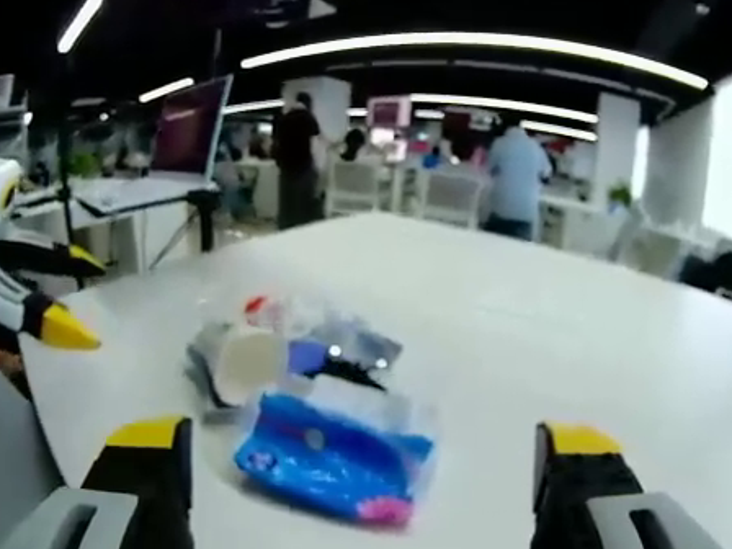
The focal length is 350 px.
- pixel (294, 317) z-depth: 15 inches
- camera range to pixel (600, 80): 142 inches
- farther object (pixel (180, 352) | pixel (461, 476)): pixel (180, 352)
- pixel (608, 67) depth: 135 inches
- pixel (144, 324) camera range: 16 inches
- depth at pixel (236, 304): 20 inches
